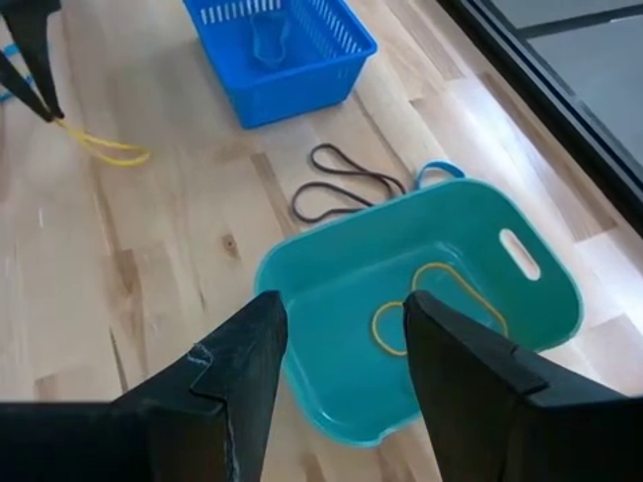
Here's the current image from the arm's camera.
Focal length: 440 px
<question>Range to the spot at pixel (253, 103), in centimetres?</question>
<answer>The spot at pixel (253, 103) sits about 30.2 cm away.</answer>
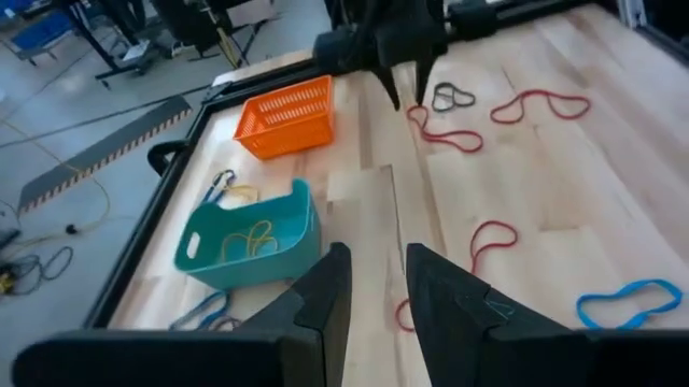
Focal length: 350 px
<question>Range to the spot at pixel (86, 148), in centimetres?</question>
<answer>The spot at pixel (86, 148) sits about 299.3 cm away.</answer>
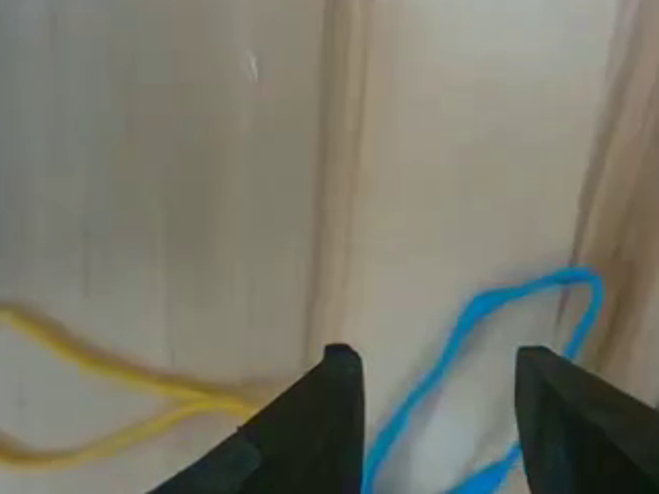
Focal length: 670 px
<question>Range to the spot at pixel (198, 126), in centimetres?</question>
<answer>The spot at pixel (198, 126) sits about 13.8 cm away.</answer>
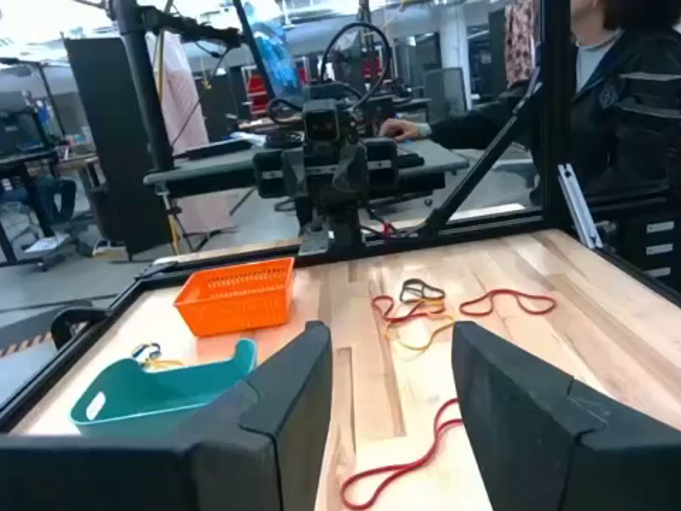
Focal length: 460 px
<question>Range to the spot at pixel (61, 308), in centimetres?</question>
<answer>The spot at pixel (61, 308) sits about 317.4 cm away.</answer>
